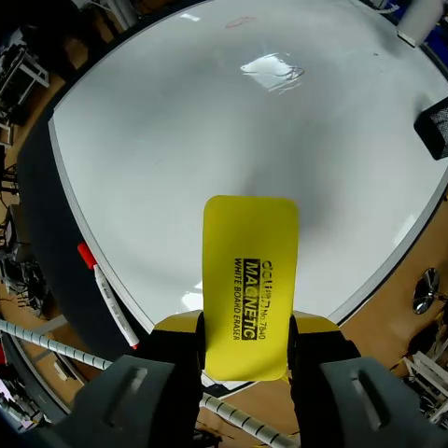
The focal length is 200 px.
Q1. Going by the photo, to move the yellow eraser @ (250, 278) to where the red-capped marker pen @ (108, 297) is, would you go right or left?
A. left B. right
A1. A

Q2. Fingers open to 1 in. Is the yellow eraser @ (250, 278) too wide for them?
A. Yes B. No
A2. A

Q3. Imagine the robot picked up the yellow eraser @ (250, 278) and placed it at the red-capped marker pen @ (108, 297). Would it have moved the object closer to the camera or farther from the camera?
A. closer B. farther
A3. B

